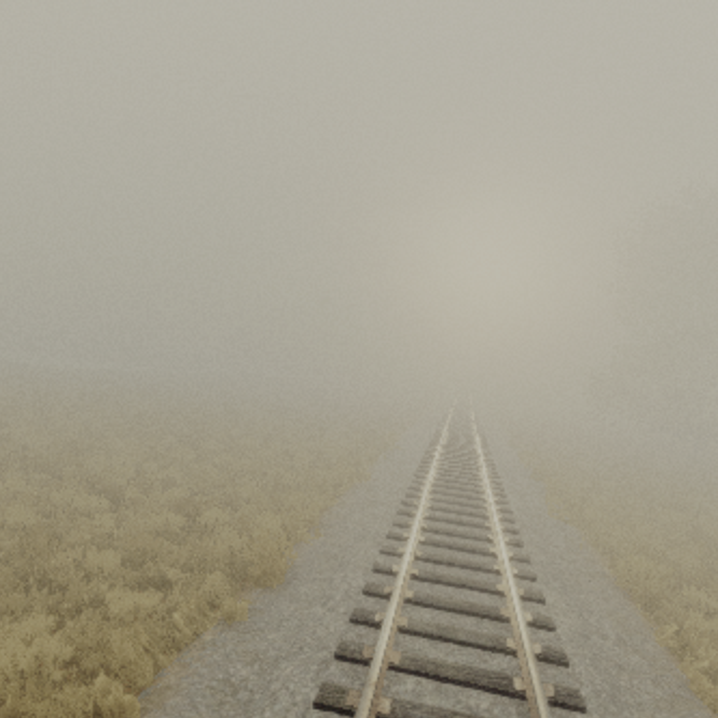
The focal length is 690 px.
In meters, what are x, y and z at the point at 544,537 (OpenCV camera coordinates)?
(3.88, 3.70, 15.68)

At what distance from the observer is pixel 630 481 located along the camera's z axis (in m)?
26.8

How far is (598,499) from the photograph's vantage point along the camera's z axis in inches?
894

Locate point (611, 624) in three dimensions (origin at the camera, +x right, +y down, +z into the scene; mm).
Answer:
(3530, 3673, 10689)

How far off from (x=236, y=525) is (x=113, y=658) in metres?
5.74

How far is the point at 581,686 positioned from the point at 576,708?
634 mm

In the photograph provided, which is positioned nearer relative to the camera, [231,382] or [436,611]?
[436,611]

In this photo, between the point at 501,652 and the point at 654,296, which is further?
the point at 654,296

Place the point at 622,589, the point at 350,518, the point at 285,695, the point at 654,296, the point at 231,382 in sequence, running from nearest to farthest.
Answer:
the point at 285,695 → the point at 622,589 → the point at 350,518 → the point at 654,296 → the point at 231,382

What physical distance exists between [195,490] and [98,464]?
114 inches

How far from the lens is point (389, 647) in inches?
316

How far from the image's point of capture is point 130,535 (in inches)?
470

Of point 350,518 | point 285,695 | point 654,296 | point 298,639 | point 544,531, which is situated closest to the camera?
point 285,695

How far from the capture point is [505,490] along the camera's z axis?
20330 mm

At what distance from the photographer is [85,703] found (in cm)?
688

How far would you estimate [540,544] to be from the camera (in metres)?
14.6

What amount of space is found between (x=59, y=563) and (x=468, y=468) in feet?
51.3

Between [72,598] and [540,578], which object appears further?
[540,578]

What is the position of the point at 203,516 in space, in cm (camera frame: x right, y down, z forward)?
(-297, 290, 1339)

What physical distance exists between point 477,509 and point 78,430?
14.0 m
